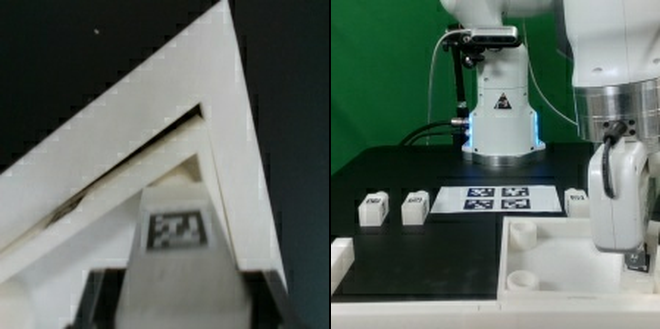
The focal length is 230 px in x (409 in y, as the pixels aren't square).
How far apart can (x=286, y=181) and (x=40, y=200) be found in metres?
0.137

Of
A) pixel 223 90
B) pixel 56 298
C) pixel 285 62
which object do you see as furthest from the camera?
pixel 56 298

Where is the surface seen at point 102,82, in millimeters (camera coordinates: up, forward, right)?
(26, 138, -39)

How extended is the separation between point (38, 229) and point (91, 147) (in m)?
0.039

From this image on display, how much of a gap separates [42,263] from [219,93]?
12.5 centimetres

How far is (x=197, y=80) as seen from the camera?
108 millimetres

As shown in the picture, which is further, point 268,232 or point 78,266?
point 78,266

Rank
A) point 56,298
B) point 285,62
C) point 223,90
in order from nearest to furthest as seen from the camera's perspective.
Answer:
point 223,90
point 285,62
point 56,298

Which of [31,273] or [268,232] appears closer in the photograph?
[268,232]

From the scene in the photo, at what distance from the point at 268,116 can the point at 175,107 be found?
0.059 metres

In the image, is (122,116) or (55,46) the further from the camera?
(55,46)

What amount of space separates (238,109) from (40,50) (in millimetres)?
115

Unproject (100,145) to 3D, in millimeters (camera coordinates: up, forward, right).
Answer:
(4, 114, -32)

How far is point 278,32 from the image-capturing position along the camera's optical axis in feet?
0.422

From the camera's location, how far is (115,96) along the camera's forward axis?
110mm

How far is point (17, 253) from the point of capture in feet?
0.397

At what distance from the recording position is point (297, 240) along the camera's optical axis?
141 millimetres

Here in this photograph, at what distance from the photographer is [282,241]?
0.141m

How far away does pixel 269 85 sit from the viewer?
0.433 feet

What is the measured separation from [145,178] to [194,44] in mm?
41

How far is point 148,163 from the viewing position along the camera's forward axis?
0.341 ft

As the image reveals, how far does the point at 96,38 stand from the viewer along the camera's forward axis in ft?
0.445

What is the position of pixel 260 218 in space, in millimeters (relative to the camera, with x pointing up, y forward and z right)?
(-16, 115, 46)
